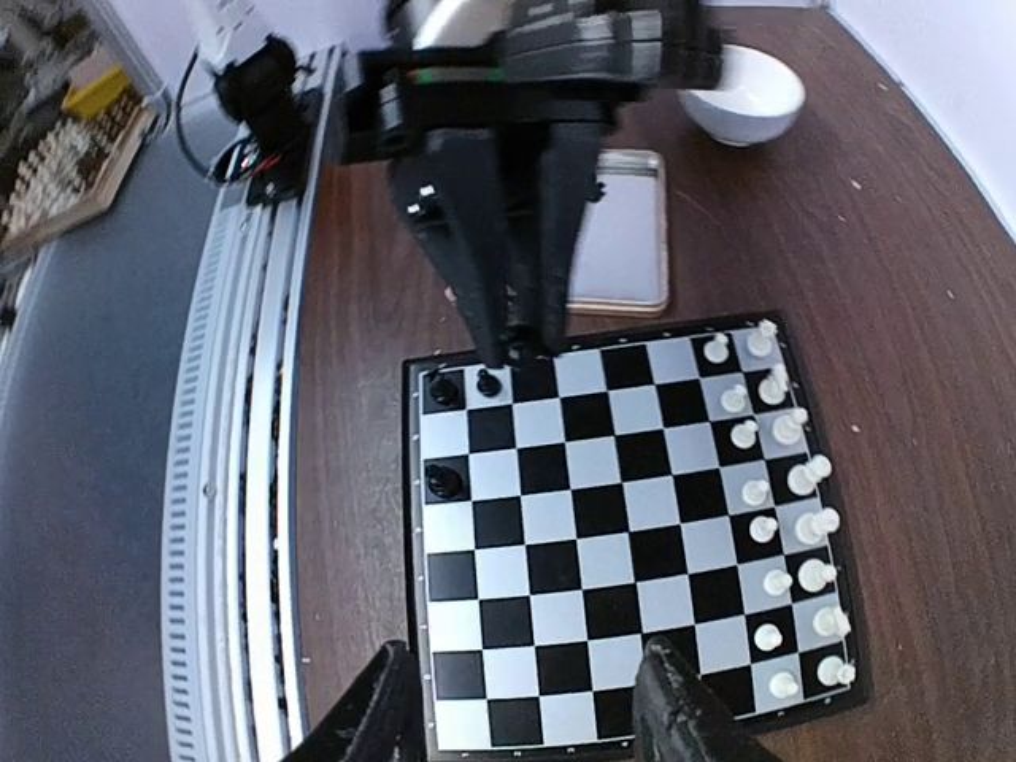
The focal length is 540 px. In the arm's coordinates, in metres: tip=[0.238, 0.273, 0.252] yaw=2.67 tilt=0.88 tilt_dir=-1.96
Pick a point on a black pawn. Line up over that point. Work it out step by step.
Black pawn: at (442, 480)
Going straight down, the gripper lands at: (562, 639)
Error right in the picture: about -0.071 m
Error up in the picture: about 0.098 m
Picture right, in the arm's axes = (cos(yaw), sin(yaw)) = (cos(2.67), sin(2.67)) = (-0.891, 0.454)
Picture up, in the arm's axes = (-sin(yaw), cos(yaw)) = (-0.454, -0.891)
Move = error right * picture right + error up * picture up = -0.071 * (-0.891, 0.454) + 0.098 * (-0.454, -0.891) = (0.019, -0.120) m
New position = tip + move = (0.238, 0.273) + (0.019, -0.120) = (0.257, 0.153) m
Distance to move = sqrt(0.019^2 + (-0.120)^2) = 0.121 m
Lined up before the move (within 0.02 m)? 0.121 >= 0.02, so no
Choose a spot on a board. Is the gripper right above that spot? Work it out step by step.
Board: at (594, 535)
Going straight down, the gripper lands at: (562, 639)
Error right in the picture: about 0.021 m
Error up in the picture: about 0.062 m
Picture right, in the arm's axes = (cos(yaw), sin(yaw)) = (cos(2.67), sin(2.67)) = (-0.891, 0.454)
Picture up, in the arm's axes = (-sin(yaw), cos(yaw)) = (-0.454, -0.891)
Move = error right * picture right + error up * picture up = 0.021 * (-0.891, 0.454) + 0.062 * (-0.454, -0.891) = (-0.047, -0.046) m
New position = tip + move = (0.238, 0.273) + (-0.047, -0.046) = (0.191, 0.227) m
Distance to move = sqrt((-0.047)^2 + (-0.046)^2) = 0.066 m
Lined up (within 0.02 m)? 0.066 >= 0.02, so no
